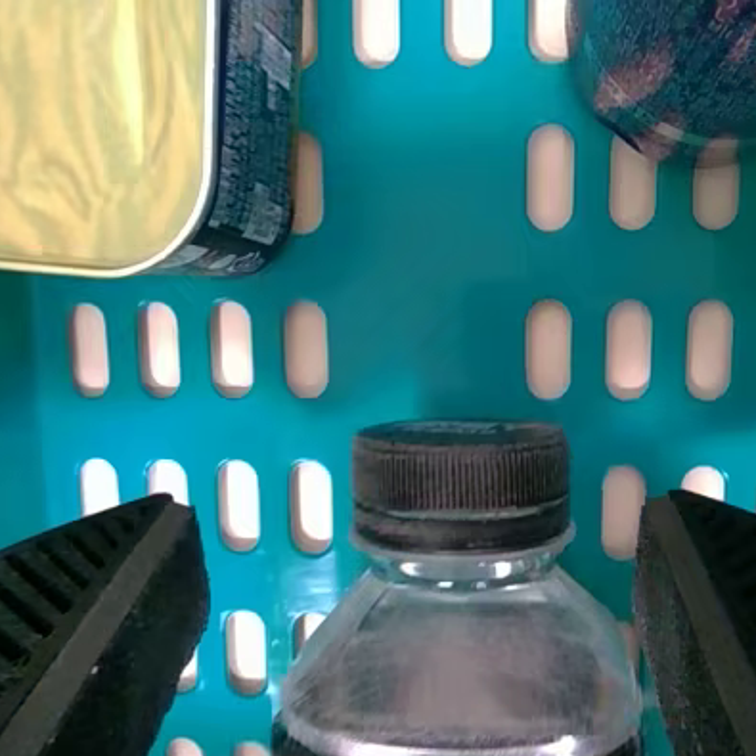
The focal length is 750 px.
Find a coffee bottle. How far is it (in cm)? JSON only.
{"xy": [462, 670], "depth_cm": 11.9}
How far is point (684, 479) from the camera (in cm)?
17.3
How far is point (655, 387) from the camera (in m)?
0.170
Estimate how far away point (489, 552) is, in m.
0.121
